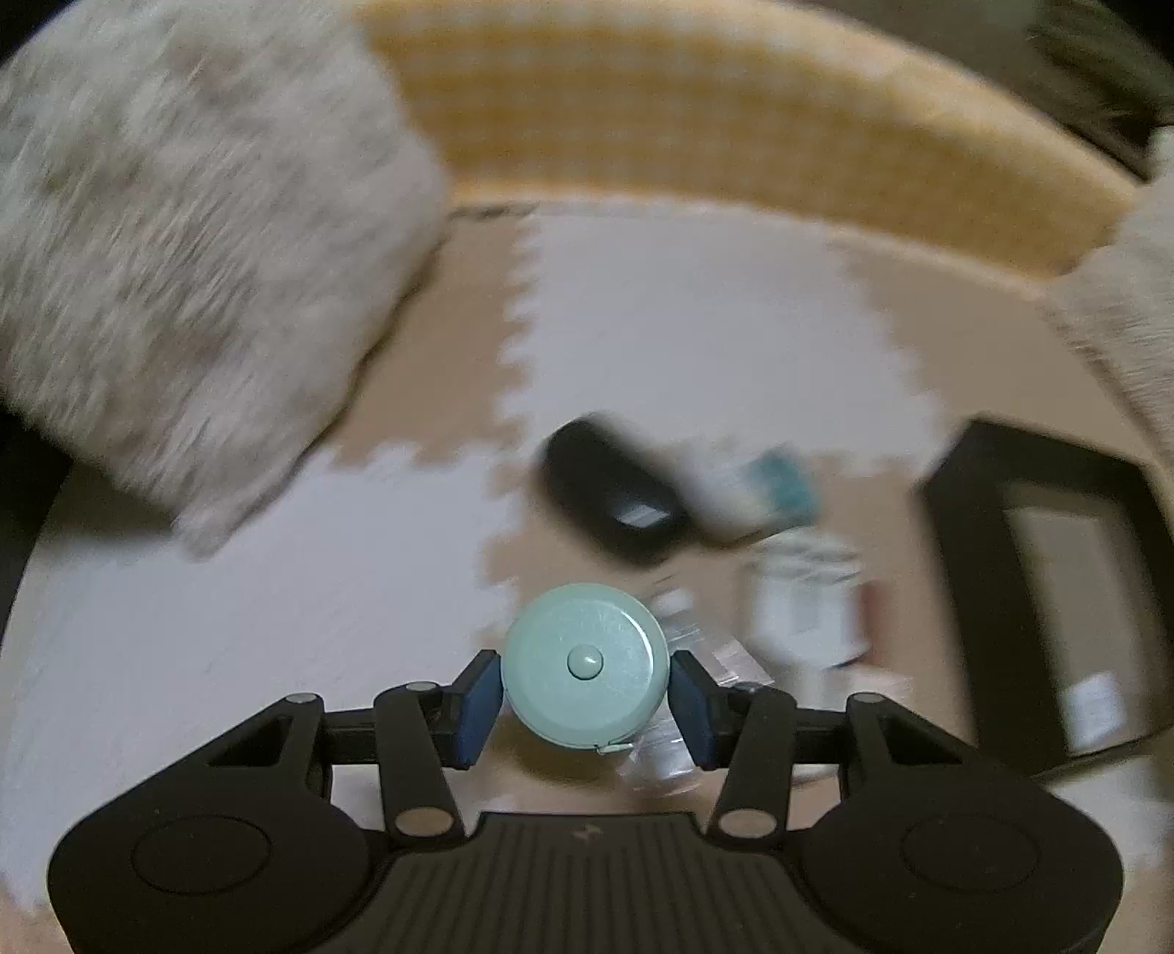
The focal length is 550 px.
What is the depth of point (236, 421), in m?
0.219
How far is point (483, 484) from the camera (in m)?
0.272
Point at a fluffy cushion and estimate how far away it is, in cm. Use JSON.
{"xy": [221, 200], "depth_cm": 16.9}
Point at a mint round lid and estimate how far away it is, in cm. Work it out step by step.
Location: (585, 660)
Opposite edges: (585, 583), (585, 748)
Size in pixels = 748 − 583 = 165 px
Physical size ≈ 4.4 cm
Depth = focal length × physical size / size in pixels = 550 × 4.4 / 165 = 14.7 cm
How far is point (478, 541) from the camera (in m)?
0.255
